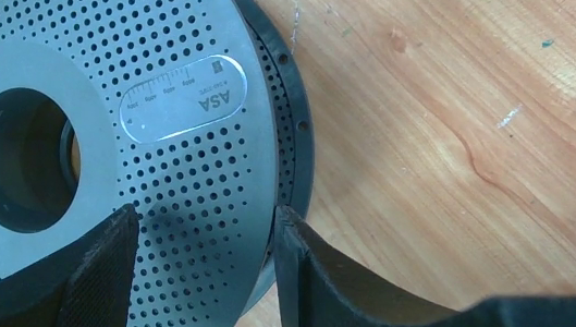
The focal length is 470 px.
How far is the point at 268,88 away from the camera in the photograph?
14.1 centimetres

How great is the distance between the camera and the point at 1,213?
17.1cm

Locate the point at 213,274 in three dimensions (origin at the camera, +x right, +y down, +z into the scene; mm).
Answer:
(-24, 35, 146)

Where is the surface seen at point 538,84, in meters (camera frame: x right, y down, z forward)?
(0.092, -0.029, 0.186)

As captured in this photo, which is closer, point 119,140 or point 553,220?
point 119,140

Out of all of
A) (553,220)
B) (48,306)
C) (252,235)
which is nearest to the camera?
(48,306)

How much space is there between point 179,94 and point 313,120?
75 millimetres

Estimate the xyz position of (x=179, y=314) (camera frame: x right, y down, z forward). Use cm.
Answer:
(-3.6, 4.9, 14.9)

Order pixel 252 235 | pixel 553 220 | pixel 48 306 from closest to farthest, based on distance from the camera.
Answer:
pixel 48 306 → pixel 252 235 → pixel 553 220

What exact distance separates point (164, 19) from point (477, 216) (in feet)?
0.457

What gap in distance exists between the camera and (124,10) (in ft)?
0.484

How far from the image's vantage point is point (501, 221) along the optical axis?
19.2 cm

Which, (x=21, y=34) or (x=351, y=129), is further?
(x=351, y=129)

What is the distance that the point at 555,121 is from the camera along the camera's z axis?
18.6 cm

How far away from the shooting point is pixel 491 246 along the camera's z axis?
0.634 ft

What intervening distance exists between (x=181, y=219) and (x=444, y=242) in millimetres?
108

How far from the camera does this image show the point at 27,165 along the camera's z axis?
7.48 inches

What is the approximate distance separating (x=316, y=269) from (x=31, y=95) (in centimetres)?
13.5

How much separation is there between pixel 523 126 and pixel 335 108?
7.0 cm

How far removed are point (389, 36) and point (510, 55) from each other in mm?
45

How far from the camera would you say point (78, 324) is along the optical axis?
0.270 feet

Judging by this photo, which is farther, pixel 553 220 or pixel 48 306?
pixel 553 220

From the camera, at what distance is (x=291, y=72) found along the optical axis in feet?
0.660
